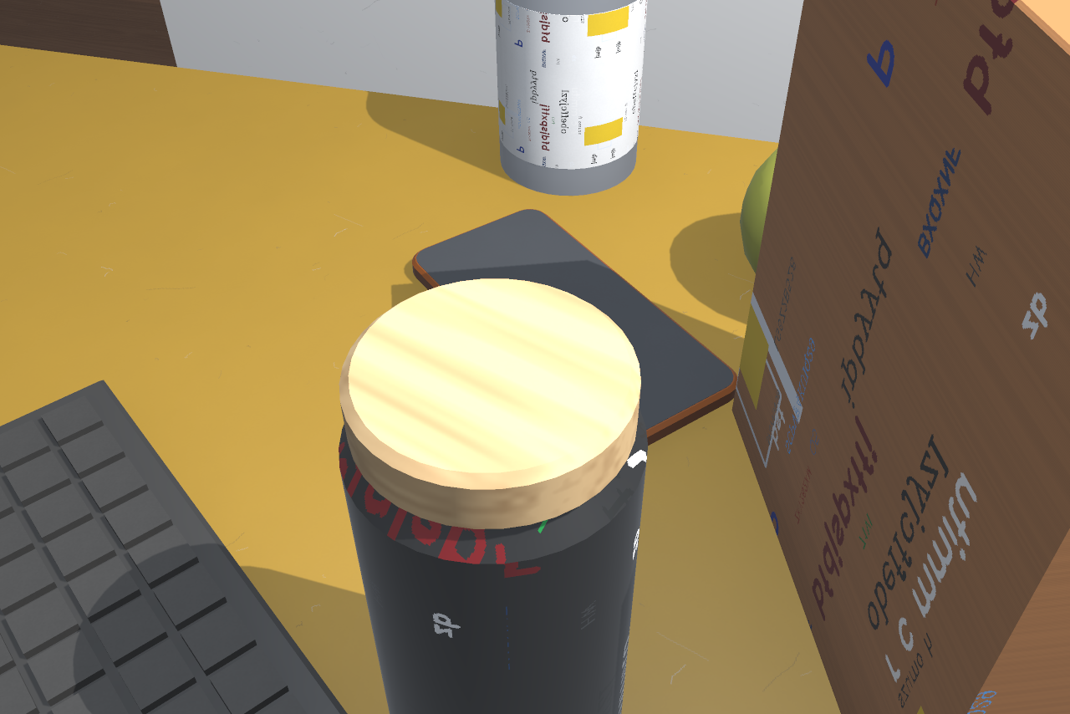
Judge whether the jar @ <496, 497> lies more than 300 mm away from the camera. no
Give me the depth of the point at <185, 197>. 499 mm
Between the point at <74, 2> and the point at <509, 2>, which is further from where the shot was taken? the point at <74, 2>
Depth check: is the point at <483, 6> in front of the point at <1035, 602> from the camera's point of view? no
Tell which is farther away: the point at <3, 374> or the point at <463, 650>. the point at <3, 374>
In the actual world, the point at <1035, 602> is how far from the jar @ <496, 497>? 104 mm
